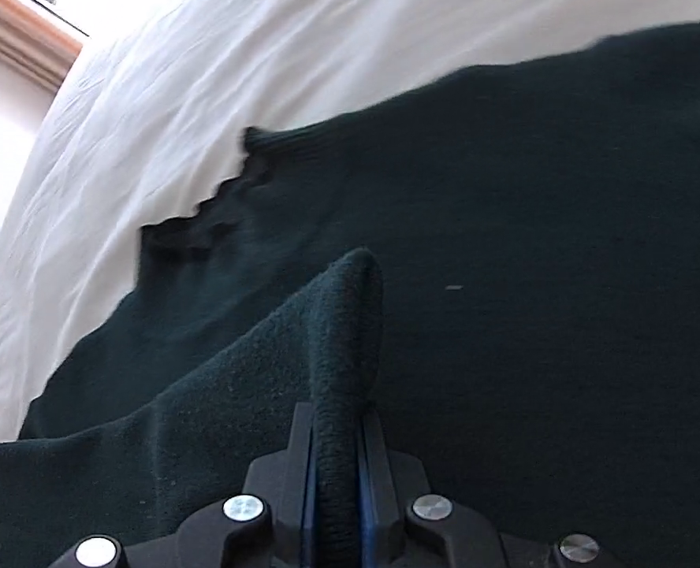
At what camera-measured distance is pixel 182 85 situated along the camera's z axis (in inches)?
13.26

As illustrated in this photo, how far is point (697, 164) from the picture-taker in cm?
11.9

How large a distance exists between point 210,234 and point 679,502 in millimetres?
203

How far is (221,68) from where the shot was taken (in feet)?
1.00

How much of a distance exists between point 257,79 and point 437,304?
19.0 cm

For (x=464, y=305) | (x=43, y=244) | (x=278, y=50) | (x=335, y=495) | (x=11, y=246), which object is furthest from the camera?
(x=11, y=246)

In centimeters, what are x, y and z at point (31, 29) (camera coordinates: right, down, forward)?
(-145.7, -118.5, 163.0)

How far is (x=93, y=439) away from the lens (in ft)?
0.62

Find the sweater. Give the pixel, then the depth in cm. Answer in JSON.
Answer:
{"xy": [647, 295], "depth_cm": 11.5}

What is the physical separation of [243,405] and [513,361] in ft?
0.27

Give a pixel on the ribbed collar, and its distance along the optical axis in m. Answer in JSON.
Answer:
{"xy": [214, 216], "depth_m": 0.216}

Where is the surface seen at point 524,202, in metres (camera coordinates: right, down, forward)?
(0.056, -0.026, 0.146)

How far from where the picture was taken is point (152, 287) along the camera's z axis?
0.22 meters

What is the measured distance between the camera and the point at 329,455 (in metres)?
0.10

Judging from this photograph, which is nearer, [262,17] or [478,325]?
[478,325]

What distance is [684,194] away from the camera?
0.388 feet

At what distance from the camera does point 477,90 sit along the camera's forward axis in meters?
0.17

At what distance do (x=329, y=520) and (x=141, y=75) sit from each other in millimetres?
482

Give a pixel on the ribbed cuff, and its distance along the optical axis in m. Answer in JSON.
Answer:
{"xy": [344, 358], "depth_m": 0.116}
